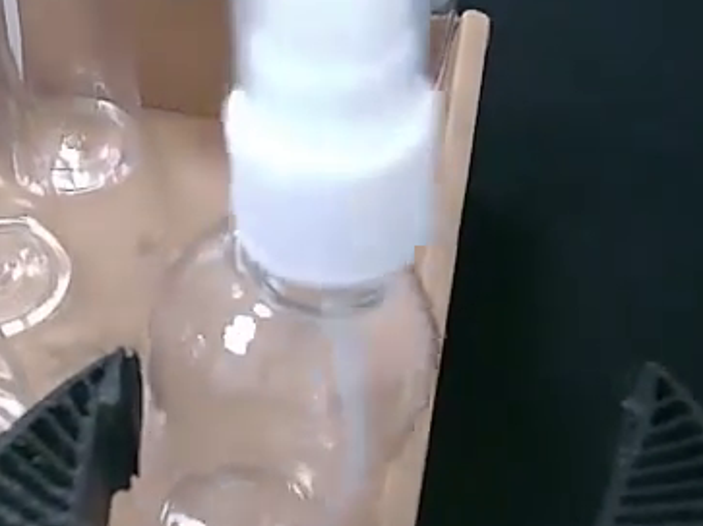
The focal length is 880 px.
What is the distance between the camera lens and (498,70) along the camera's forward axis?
10.98 inches

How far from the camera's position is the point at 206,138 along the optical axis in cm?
25.4

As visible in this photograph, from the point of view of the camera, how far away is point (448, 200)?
0.184 meters

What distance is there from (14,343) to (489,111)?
15.2 centimetres

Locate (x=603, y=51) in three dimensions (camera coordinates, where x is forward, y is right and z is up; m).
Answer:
(0.285, 0.077, 0.066)

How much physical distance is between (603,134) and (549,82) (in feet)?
0.081

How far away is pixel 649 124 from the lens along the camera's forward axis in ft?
0.877

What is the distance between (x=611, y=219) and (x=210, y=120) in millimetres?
115

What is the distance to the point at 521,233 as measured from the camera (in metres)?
0.243

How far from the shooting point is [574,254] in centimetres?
24.0

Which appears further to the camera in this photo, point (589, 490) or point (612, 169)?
point (612, 169)

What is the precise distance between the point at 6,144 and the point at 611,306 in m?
0.162

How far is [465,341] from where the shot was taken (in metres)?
0.223

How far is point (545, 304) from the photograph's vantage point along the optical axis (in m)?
0.231

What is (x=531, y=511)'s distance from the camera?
20.0 centimetres

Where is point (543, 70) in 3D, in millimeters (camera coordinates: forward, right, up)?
(279, 58, 59)

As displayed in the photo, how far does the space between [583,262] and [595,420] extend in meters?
0.045

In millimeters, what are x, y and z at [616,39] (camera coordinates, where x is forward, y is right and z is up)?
(288, 82, 70)
